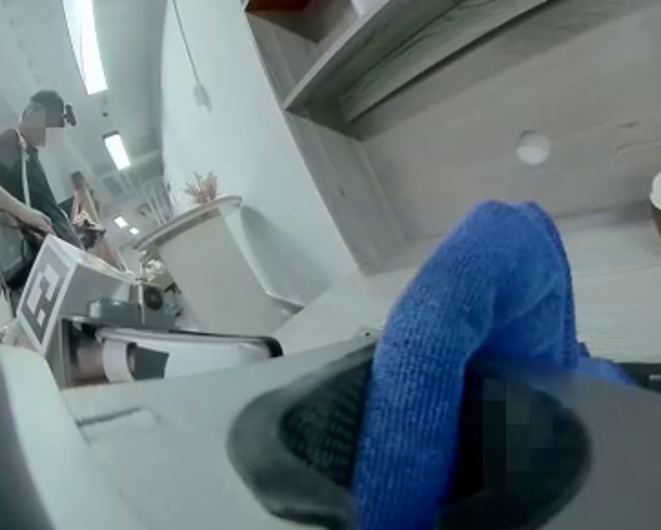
Operator: Order point (470, 305) and point (599, 97) by distance to the camera: which is closest? Format: JSON
Robot: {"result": "point (470, 305)"}
Operator: Camera-wise, point (306, 17) or point (277, 113), which is closer? Format: JSON
Robot: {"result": "point (306, 17)"}
Operator: Which has the larger distance to the camera, point (505, 44) or point (199, 132)? Format: JSON
Robot: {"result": "point (199, 132)"}
Operator: What's the range from the camera to point (366, 244) in centimeters? Format: JSON
Robot: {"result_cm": 51.8}
Operator: Estimate, in the real 3D scene, the distance from point (505, 44) to point (277, 113). [centimeters] Format: JSON
Robot: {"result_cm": 76.8}
Operator: What is the true 3D distance from point (599, 97) to point (306, 17) in centimeters? Format: JSON
Robot: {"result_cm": 56.0}
